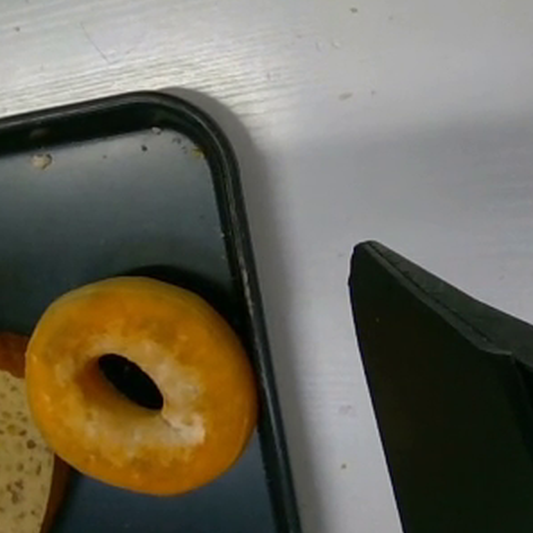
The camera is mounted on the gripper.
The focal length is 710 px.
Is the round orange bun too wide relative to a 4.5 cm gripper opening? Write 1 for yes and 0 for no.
1

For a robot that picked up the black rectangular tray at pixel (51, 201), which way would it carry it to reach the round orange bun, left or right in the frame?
right

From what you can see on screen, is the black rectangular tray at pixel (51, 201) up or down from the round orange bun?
up

